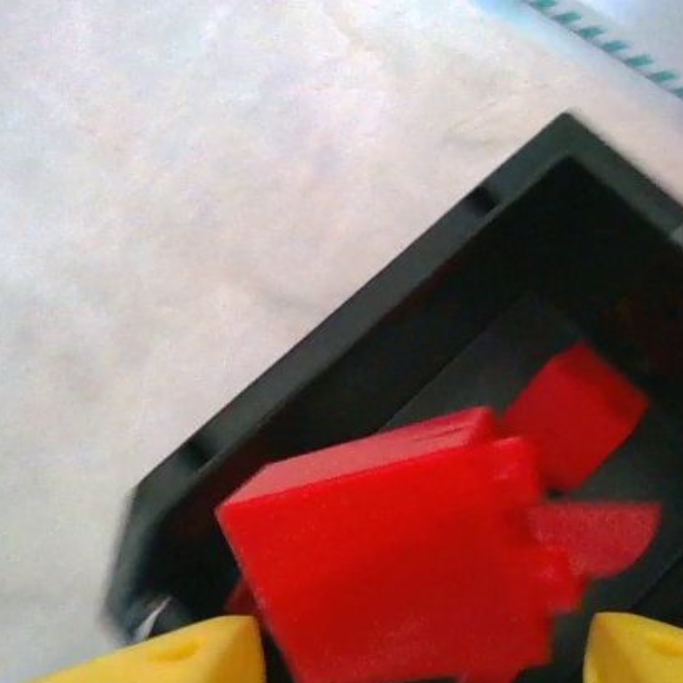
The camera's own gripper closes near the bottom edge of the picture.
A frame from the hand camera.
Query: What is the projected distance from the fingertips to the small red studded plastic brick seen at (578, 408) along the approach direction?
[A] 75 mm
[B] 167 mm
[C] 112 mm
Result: C
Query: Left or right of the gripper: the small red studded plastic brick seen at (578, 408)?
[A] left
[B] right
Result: B
